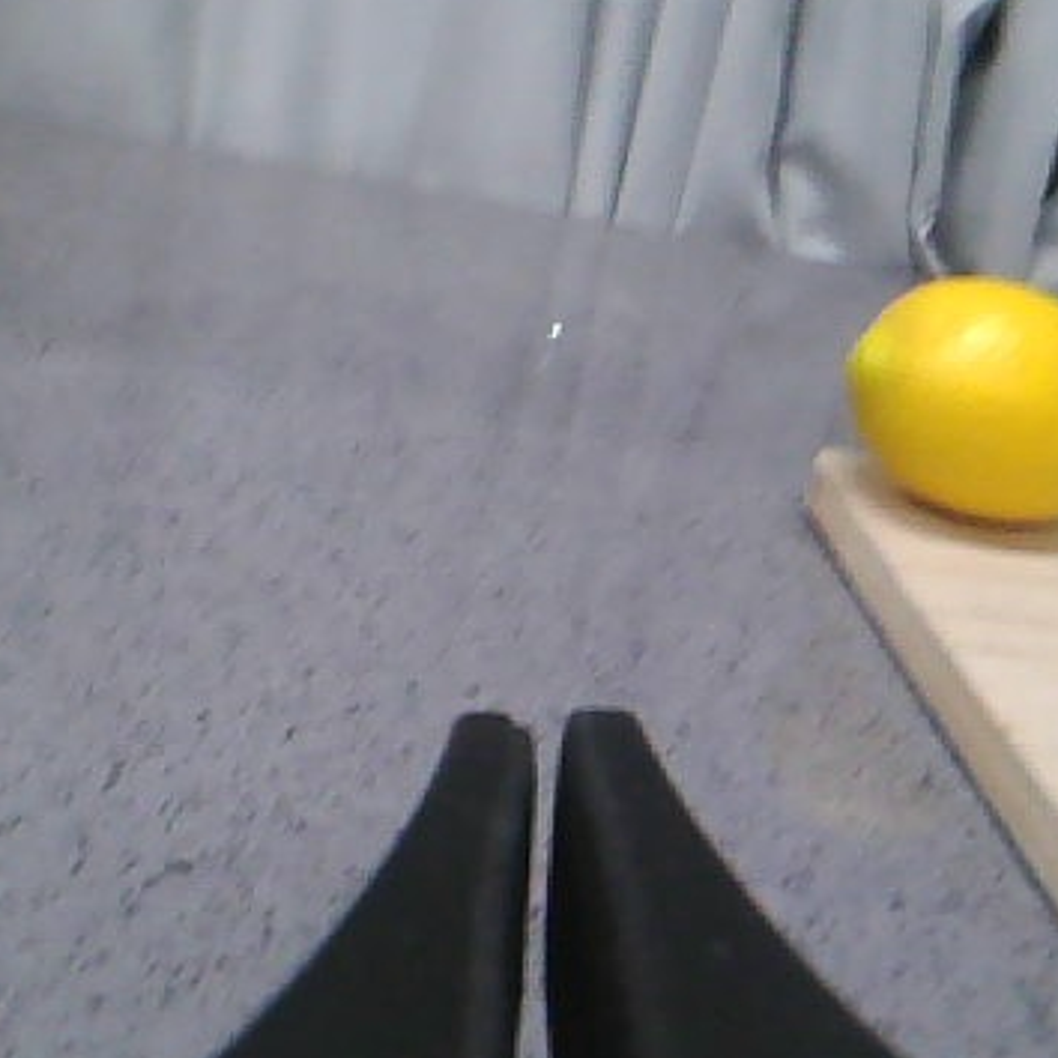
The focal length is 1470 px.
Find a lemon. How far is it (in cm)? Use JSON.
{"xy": [996, 396], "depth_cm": 38.3}
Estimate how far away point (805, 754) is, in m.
0.323
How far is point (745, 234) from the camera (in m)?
0.777
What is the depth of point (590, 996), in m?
0.089
